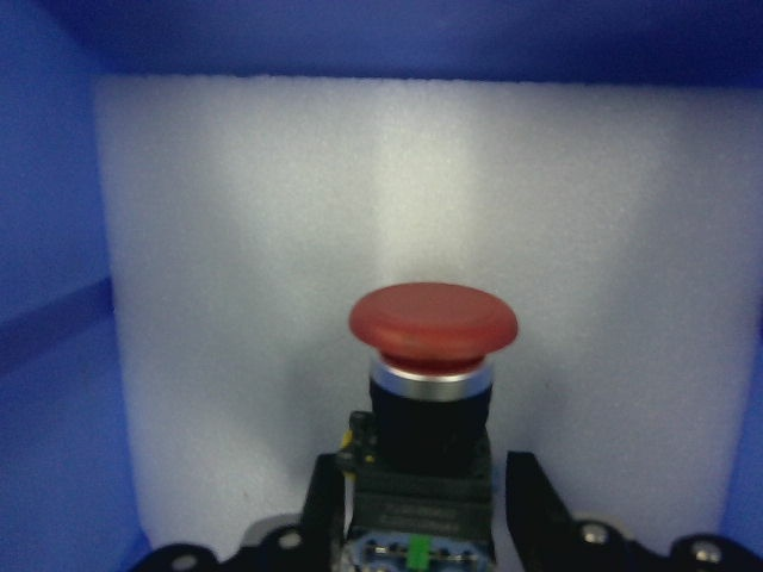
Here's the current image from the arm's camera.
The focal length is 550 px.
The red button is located 64 millimetres from the end effector's fingertips.
